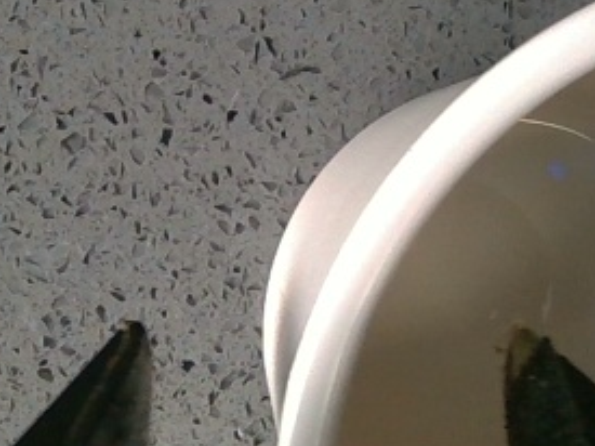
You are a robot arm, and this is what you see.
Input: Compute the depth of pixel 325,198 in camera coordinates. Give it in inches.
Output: Approx. 5.8 inches.
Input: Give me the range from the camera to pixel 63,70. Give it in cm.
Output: Approx. 14.8 centimetres.
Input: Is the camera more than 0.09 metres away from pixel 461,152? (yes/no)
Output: No.
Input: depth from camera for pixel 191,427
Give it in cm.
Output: Approx. 15.5 centimetres.
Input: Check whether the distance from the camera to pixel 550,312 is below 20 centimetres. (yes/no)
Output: Yes.
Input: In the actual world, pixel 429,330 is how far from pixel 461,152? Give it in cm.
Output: Approx. 9.0 centimetres.
